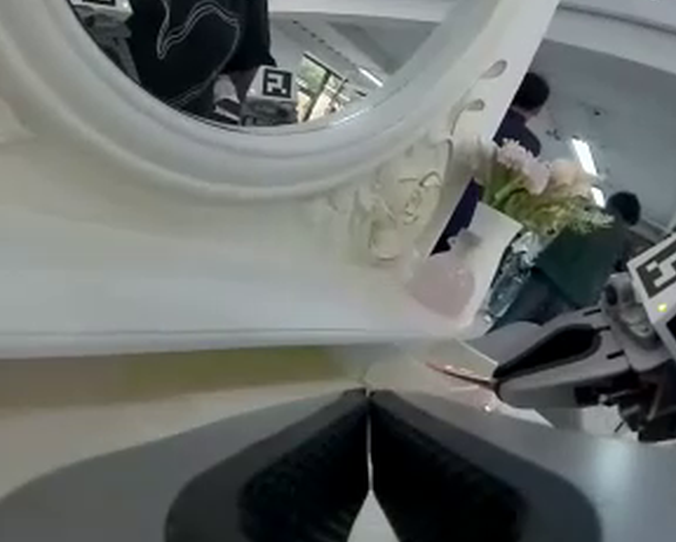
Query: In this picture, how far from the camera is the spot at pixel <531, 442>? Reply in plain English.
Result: In this image, the depth of the spot at pixel <531, 442> is roughly 7.0 centimeters.
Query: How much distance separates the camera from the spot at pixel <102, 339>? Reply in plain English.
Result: The camera sees the spot at pixel <102, 339> at a depth of 16.4 centimeters.
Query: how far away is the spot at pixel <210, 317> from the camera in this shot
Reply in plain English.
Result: In camera coordinates, the spot at pixel <210, 317> has a depth of 22.0 centimeters.
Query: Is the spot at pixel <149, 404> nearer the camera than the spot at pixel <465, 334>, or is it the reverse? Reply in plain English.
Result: Of the spot at pixel <149, 404> and the spot at pixel <465, 334>, nearest the camera position is the spot at pixel <149, 404>.
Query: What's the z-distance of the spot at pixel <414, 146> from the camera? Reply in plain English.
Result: The camera sees the spot at pixel <414, 146> at a depth of 37.6 centimeters.
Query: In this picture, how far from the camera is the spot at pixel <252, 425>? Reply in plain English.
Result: The estimated depth of the spot at pixel <252, 425> from the camera is 8.8 centimeters.
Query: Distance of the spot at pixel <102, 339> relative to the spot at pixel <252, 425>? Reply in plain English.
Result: The Euclidean distance from the spot at pixel <252, 425> to the spot at pixel <102, 339> measures 12.3 centimeters.
